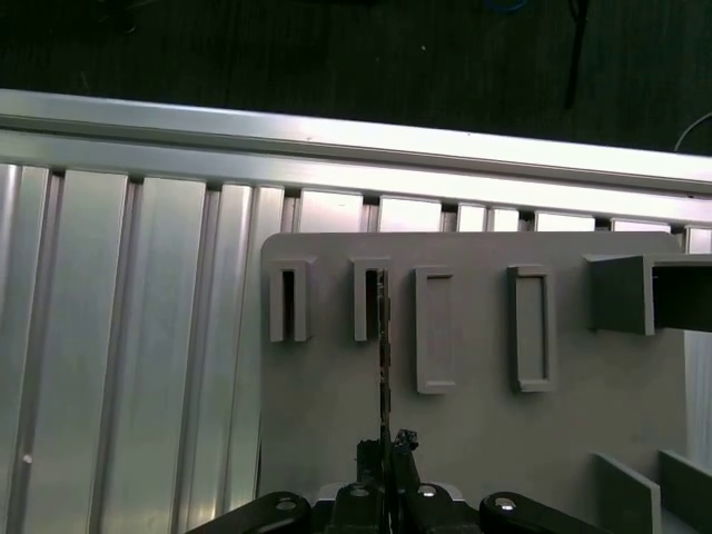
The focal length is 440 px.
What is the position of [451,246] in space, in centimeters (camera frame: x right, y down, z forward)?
(4.7, -1.3, 21.5)

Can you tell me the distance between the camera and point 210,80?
3.424 feet

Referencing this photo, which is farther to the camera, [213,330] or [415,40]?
[415,40]

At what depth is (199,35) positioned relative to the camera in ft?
3.442

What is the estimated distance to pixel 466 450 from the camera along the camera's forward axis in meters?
0.211

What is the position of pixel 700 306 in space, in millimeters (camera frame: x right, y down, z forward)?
(150, 14, 189)

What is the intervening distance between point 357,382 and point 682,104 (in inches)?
50.96

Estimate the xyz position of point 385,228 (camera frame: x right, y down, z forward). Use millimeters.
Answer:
(15, -22, 220)

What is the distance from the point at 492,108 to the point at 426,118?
16.4 cm

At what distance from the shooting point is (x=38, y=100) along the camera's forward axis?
217 mm

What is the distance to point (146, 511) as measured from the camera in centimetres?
21.4

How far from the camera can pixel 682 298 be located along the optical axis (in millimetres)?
198

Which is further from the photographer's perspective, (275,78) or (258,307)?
(275,78)

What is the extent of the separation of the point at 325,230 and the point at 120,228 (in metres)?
0.102

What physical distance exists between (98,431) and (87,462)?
0.016 meters

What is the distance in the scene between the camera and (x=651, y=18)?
1.103m

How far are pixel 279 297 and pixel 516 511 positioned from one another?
4.85 inches

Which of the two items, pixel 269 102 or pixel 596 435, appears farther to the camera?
pixel 269 102

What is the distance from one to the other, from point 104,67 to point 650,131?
134.3cm

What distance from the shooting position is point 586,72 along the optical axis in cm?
108.3

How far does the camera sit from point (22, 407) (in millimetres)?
214
